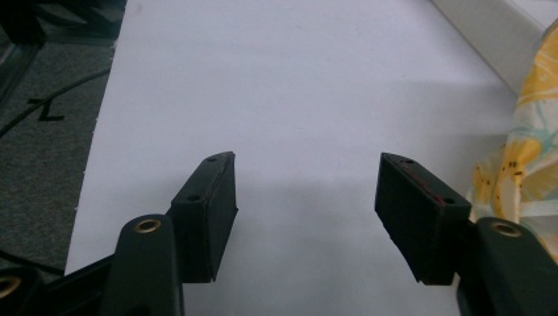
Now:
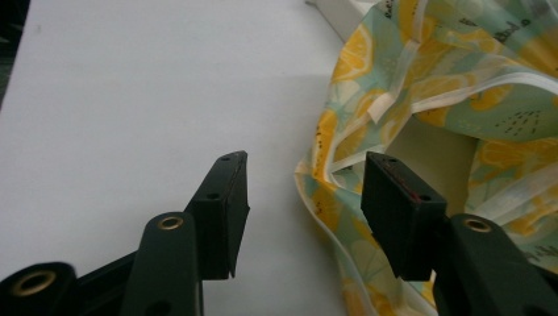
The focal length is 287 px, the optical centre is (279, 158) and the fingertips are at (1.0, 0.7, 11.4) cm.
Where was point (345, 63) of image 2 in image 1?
[547, 73]
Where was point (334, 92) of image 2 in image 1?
[537, 115]
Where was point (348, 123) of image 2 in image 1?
[548, 156]
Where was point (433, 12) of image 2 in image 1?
out of view
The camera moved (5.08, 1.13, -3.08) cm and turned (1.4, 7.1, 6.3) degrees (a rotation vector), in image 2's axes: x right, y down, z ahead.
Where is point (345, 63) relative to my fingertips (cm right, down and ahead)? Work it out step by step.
Same point in image 1: (547, 73)
Lens distortion: small
Corrected for the turn = (547, 73) rotated by (-1.4, -7.1, -6.3) degrees = (476, 64)
Parallax in x = 476 − 345 = 131 px
Pixels from centre = 476 − 279 = 197 px
Depth = (focal length × move right − pixels from centre × move ahead) / parallax = (287 × 5.08 − 197 × (-3.08)) / 131 = (1457.96 − (-606.76)) / 131 = 2064.72 / 131 = 15.8 cm
Right of the camera = (x − centre x) × depth / focal length = (345 − 279) × 15.8 / 287 = 3.6 cm
Down from the camera = (y − centre y) × depth / focal length = (63 − 158) × 15.8 / 287 = -5.2 cm
From the fingertips = (right, down, depth) − fingertips = (3.6, -5.2, 15.8) − (1.0, 0.7, 11.4) = (2.6, -5.9, 4.4) cm
Would closing now pinch that exact spot? no
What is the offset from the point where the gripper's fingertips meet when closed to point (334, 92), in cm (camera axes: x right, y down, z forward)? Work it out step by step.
Same point in image 1: (537, 115)
Lens distortion: small
Corrected for the turn = (537, 115) rotated by (-1.4, -7.1, -6.3) degrees = (473, 102)
Parallax in x = 473 − 334 = 139 px
Pixels from centre = 473 − 279 = 194 px
Depth = (focal length × move right − pixels from centre × move ahead) / parallax = (287 × 5.08 − 194 × (-3.08)) / 139 = (1457.96 − (-597.52)) / 139 = 2055.48 / 139 = 14.8 cm
Right of the camera = (x − centre x) × depth / focal length = (334 − 279) × 14.8 / 287 = 2.8 cm
Down from the camera = (y − centre y) × depth / focal length = (92 − 158) × 14.8 / 287 = -3.4 cm
From the fingertips = (right, down, depth) − fingertips = (2.8, -3.4, 14.8) − (1.0, 0.7, 11.4) = (1.8, -4.1, 3.4) cm
Would closing now pinch that exact spot? no
